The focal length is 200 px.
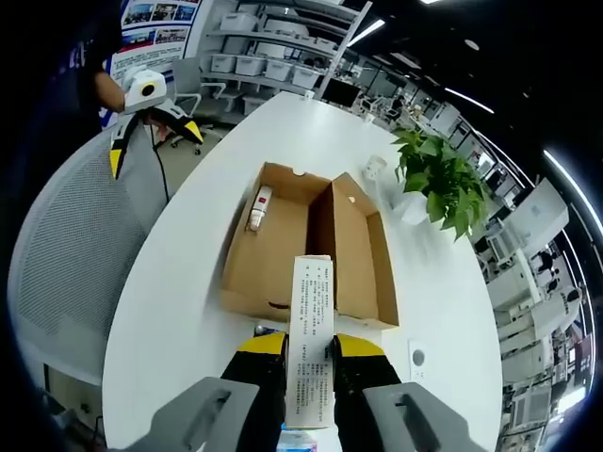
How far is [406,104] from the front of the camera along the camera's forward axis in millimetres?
4564

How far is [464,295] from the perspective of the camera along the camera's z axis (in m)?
0.535

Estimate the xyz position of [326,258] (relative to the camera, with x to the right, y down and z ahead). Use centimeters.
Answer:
(1.0, 1.1, 14.1)

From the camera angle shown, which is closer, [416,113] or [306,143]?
[306,143]

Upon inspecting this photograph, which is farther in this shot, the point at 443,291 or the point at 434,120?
the point at 434,120

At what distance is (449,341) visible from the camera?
398 mm

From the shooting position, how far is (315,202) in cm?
47.1

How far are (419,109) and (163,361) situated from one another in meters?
7.040

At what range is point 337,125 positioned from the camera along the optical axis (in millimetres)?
984

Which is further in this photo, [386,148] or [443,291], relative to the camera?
[386,148]

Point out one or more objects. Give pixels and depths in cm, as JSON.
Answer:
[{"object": "tissue pack", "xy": [311, 350], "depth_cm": 10.2}]

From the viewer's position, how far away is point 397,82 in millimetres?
4287

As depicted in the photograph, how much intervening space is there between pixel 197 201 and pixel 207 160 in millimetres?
162

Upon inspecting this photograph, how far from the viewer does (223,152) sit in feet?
1.639

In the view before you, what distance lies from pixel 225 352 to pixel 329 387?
21.9 cm

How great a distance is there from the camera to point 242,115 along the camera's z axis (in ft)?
6.451

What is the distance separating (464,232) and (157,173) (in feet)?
2.551

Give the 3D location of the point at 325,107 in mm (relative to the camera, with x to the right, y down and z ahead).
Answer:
(98, -968, 1186)
